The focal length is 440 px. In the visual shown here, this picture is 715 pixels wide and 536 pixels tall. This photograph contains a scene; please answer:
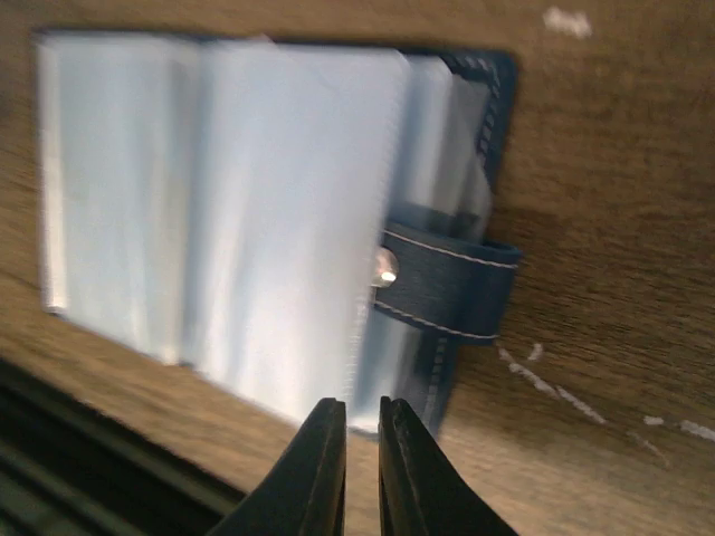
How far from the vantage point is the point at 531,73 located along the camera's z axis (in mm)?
96

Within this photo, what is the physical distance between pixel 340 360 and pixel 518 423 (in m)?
0.048

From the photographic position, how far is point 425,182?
0.098 metres

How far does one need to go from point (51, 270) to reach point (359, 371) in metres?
0.126

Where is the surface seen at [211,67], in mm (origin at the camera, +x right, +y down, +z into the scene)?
(-38, -53, 114)

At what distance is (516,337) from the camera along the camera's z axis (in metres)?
0.107

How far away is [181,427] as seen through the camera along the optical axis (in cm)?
15.8

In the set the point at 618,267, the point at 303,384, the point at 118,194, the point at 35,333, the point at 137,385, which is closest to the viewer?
the point at 618,267

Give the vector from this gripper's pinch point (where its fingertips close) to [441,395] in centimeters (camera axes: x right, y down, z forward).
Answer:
(2.1, -0.1, 2.0)

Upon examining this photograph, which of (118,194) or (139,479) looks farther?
(139,479)

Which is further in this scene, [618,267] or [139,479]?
[139,479]

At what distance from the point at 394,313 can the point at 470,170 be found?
3.8cm

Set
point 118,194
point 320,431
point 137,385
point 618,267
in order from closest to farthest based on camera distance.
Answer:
point 320,431 < point 618,267 < point 118,194 < point 137,385

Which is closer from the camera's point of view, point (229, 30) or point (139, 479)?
point (229, 30)

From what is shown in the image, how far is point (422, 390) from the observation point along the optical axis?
113mm

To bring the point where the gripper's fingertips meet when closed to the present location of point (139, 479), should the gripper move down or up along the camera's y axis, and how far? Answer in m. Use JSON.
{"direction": "down", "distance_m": 0.051}

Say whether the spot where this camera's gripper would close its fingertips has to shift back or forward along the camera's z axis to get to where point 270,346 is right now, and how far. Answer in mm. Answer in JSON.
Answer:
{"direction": "forward", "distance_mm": 23}

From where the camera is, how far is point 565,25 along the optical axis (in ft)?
0.300

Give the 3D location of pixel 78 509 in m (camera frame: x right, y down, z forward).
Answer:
(-0.123, 0.108, 0.192)

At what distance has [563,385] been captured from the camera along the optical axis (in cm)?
10.4

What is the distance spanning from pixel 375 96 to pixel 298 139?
0.069ft

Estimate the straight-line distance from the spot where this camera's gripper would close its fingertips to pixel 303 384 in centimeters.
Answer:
2.6

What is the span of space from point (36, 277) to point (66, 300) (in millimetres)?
30

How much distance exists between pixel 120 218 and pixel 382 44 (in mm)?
97

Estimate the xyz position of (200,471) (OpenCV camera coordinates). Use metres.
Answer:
(-0.057, 0.075, 0.158)

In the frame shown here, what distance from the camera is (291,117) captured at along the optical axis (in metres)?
0.104

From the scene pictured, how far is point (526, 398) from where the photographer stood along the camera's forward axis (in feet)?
0.354
